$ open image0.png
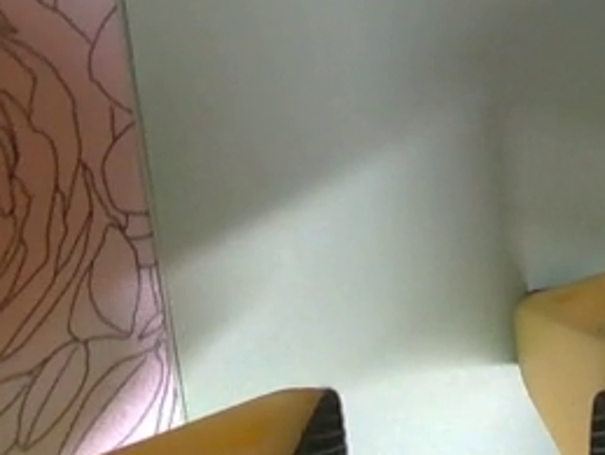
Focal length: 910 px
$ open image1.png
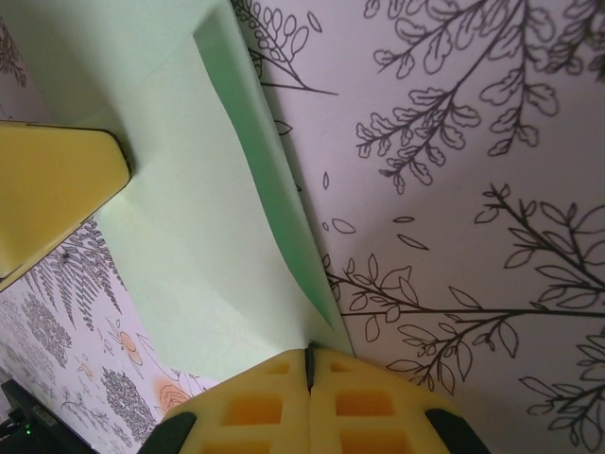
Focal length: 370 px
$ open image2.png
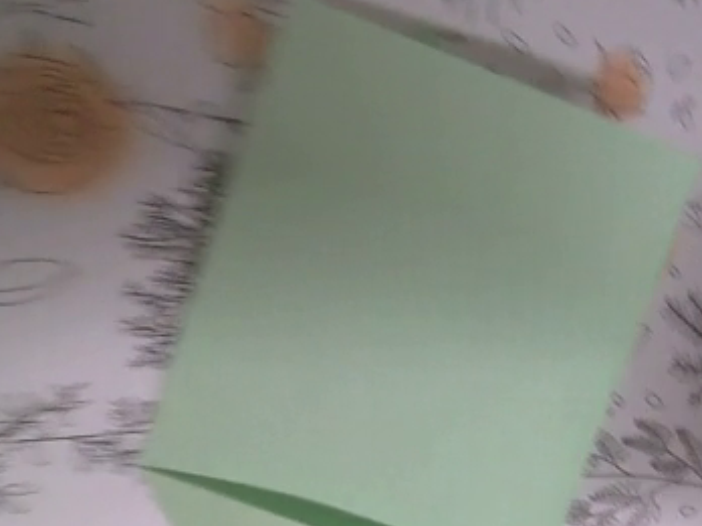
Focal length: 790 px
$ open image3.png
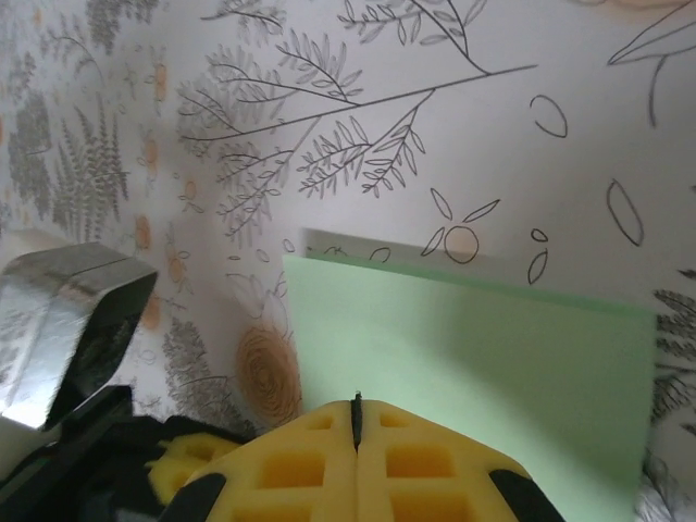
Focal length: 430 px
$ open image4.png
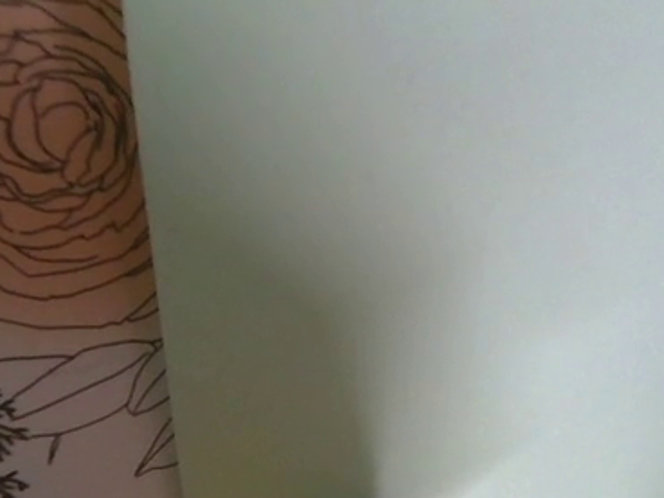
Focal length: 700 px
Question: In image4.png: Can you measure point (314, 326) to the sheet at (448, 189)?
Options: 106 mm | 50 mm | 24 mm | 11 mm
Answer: 24 mm

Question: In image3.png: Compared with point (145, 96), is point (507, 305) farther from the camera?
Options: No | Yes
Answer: No

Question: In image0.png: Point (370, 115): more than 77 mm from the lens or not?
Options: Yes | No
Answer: Yes

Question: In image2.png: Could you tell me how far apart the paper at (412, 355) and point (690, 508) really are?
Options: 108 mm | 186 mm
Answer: 108 mm

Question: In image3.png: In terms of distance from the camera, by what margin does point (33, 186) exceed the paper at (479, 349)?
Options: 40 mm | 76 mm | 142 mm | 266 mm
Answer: 266 mm

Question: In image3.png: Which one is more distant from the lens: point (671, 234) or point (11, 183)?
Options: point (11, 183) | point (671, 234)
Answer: point (11, 183)

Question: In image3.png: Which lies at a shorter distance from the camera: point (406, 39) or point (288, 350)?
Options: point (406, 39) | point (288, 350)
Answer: point (406, 39)

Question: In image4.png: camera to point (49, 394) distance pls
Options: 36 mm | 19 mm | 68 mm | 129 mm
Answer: 68 mm

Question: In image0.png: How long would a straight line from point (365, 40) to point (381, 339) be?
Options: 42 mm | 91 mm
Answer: 42 mm

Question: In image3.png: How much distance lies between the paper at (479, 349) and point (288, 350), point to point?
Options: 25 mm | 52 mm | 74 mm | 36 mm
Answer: 74 mm

